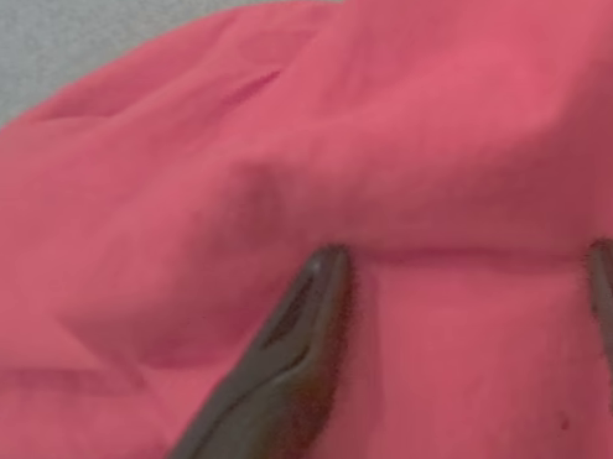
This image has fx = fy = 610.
(1) Tell me the distance from the viewpoint to the surface at (52, 227). (in m)
Solution: 0.132
(2) Depth reading at the surface at (244, 241) in m?
Solution: 0.110
(3) The surface at (164, 385) is how far from the camera in m?
Solution: 0.125
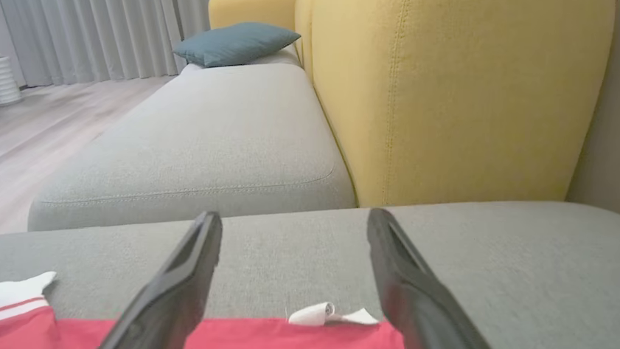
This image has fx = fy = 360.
(4) Tell me the distance from the viewpoint to the teal pillow near (234, 42). (in m)
Solution: 1.603
(5) Depth reading at the surface at (195, 311) in m?
Solution: 0.081
(6) The yellow backrest near (452, 60) is how far from the camera in m?
Solution: 0.457
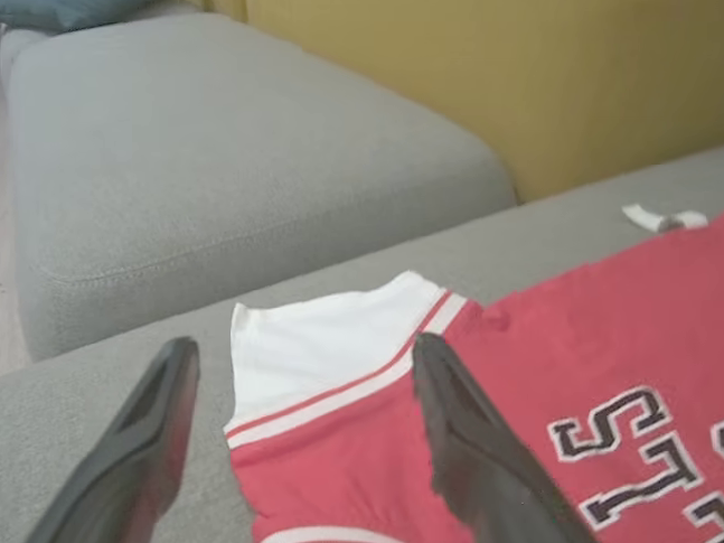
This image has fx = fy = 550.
(7) Tell me the distance from the viewpoint to the grey ottoman near (213, 147). (in m)
Solution: 0.618
(8) Depth reading at the surface at (121, 38) in m?
Solution: 1.124
(9) The surface at (26, 430) is how far from the camera in m?
Solution: 0.282
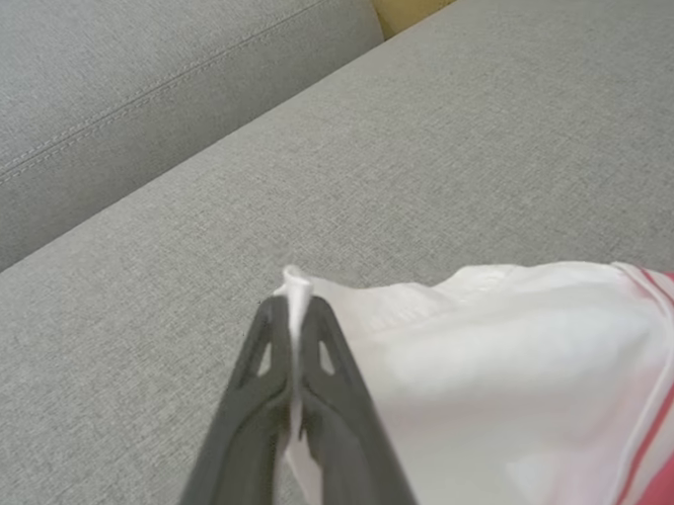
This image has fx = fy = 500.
(10) Tell me the distance from the viewpoint to the surface at (650, 493). (in m)
Solution: 0.129
(11) Depth reading at the surface at (197, 23) in m?
Solution: 0.412
(12) The white sleeve near (506, 358) is how far from the camera in m?
Solution: 0.124
